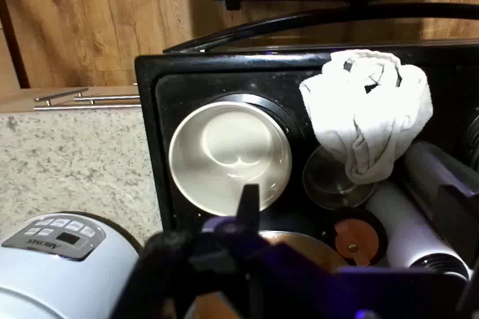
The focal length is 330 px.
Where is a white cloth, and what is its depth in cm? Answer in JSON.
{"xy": [371, 110], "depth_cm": 40.3}
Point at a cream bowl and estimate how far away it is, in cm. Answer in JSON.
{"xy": [229, 154], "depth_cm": 48.5}
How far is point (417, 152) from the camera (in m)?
0.459
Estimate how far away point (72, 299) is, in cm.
43.3
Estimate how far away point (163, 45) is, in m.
1.340
